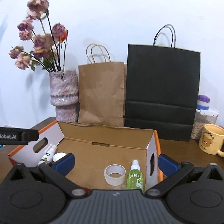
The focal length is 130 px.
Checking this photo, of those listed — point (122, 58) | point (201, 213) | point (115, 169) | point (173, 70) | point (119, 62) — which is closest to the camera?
point (201, 213)

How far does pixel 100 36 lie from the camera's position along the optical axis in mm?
496

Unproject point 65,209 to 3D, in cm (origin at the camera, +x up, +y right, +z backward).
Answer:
(-3.9, -2.0, -3.9)

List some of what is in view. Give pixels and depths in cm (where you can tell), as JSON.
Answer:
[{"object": "green spray bottle", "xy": [135, 175], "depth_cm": 23.6}, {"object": "yellow bear mug", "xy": [213, 142], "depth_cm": 30.5}, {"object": "tape roll", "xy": [114, 174]}]

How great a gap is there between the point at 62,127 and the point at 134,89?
0.279 metres

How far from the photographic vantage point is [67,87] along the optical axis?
49.9cm

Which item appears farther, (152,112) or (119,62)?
(119,62)

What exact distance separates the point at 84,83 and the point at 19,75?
0.558 metres

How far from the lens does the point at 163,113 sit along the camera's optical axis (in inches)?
16.26

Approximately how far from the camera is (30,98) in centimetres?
71.6

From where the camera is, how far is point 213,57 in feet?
1.258

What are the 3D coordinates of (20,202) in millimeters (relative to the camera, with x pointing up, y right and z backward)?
(-39, -42, -35)

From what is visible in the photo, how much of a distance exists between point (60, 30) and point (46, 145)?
1.251 ft

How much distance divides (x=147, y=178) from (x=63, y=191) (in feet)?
0.792

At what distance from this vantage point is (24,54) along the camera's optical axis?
399mm

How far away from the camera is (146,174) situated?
10.41 inches

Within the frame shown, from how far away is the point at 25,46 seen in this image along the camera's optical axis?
61.2 centimetres

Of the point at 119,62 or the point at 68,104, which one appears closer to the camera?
the point at 119,62
